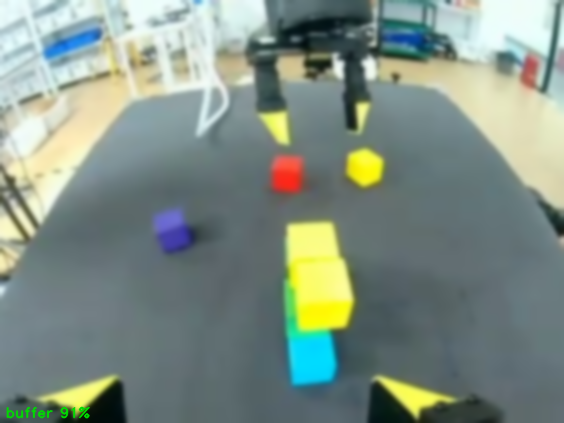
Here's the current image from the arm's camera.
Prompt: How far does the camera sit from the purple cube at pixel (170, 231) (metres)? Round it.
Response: about 0.32 m

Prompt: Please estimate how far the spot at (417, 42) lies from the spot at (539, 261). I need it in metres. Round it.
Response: about 4.33 m

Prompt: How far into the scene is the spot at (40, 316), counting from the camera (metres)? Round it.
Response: about 0.27 m

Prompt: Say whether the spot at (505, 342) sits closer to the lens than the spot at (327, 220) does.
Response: yes

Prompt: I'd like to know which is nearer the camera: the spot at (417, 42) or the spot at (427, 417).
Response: the spot at (427, 417)

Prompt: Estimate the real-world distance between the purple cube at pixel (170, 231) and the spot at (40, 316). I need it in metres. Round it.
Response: about 0.17 m

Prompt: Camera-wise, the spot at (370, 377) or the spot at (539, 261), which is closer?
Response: the spot at (370, 377)

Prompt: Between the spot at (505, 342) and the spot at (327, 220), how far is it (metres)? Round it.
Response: about 0.22 m

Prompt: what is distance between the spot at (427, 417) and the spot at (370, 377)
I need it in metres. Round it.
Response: about 0.18 m

